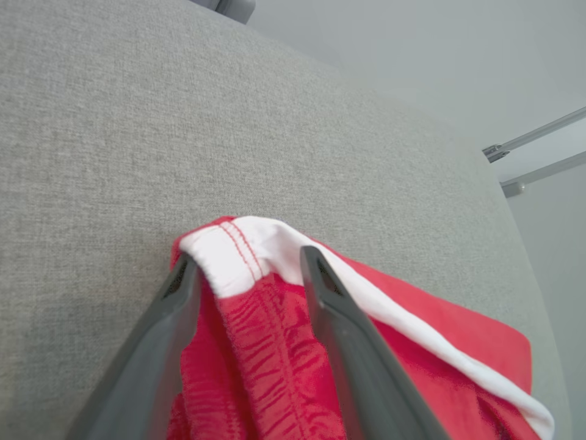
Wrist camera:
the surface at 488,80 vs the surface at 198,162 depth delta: 579 millimetres
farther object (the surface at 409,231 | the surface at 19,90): the surface at 409,231
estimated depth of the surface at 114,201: 121 millimetres
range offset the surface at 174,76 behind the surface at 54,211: 62 millimetres
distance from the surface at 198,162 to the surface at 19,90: 83 millimetres
